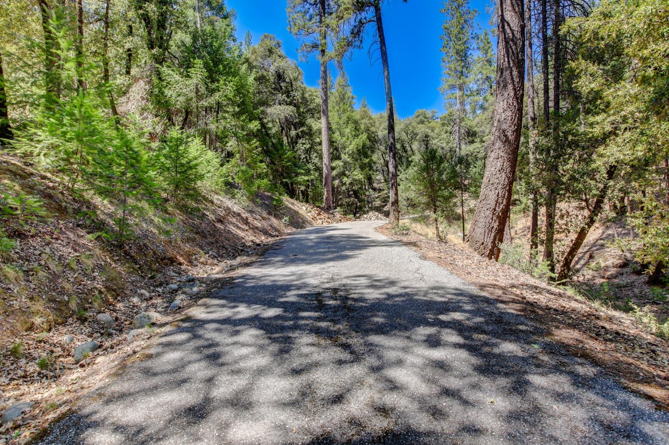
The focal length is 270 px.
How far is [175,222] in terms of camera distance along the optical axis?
586 centimetres

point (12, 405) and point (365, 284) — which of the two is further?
point (365, 284)

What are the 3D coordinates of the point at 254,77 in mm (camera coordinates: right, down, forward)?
(-5064, -9219, 17328)

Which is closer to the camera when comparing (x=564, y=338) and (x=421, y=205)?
(x=564, y=338)

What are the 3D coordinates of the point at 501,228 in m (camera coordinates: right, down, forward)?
(3.54, 0.13, 5.80)

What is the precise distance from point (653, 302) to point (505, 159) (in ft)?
26.2

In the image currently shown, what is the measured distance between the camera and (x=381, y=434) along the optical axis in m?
1.44

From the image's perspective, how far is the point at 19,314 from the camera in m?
2.33

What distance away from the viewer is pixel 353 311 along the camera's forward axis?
305 cm

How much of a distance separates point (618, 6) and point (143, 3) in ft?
45.8

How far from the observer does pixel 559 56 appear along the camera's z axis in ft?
32.2

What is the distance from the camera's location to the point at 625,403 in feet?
5.17

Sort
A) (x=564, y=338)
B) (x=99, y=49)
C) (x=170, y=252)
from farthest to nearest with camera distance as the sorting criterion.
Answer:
(x=99, y=49) → (x=170, y=252) → (x=564, y=338)

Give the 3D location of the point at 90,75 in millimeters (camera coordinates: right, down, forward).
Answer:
(-3690, -2222, 4125)

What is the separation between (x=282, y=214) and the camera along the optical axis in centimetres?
1384

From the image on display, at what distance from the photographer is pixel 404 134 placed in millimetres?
36875

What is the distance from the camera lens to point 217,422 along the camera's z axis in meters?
1.57

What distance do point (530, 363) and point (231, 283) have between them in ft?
12.5

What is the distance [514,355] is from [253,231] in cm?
851

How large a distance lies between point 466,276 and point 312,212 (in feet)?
46.7

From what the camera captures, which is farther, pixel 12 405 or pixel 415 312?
pixel 415 312

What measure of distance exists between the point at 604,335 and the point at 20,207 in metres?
5.97

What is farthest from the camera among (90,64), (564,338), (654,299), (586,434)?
(654,299)
